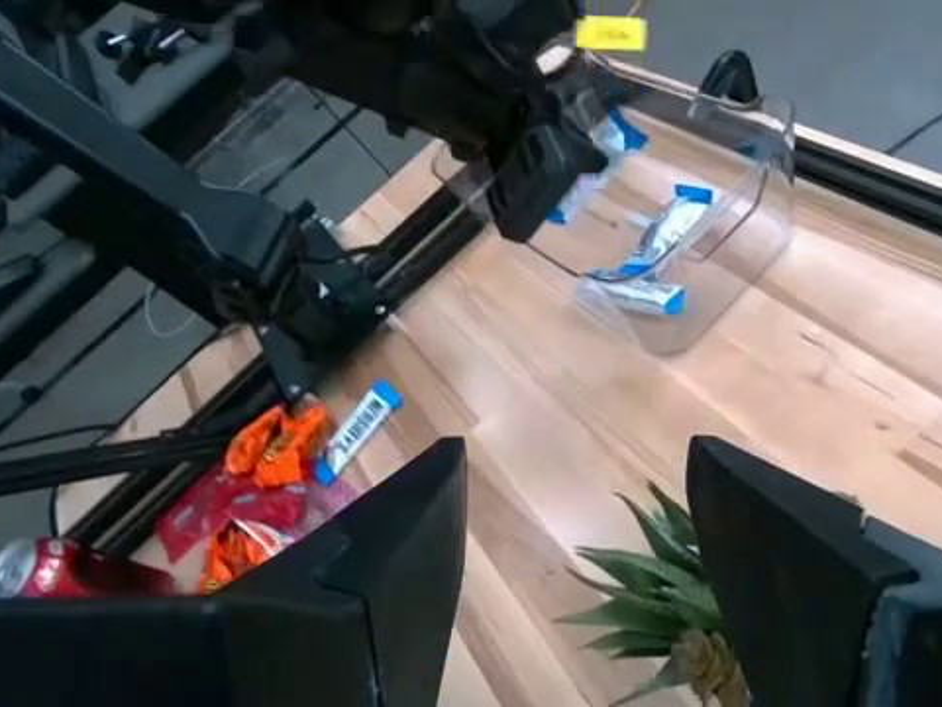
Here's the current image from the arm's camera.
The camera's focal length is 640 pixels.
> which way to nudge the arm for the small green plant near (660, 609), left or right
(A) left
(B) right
B
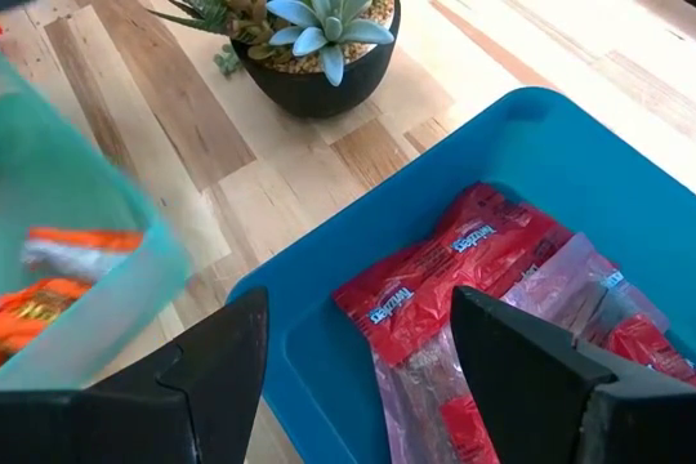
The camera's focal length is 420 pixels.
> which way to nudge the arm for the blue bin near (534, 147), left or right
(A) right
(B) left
A
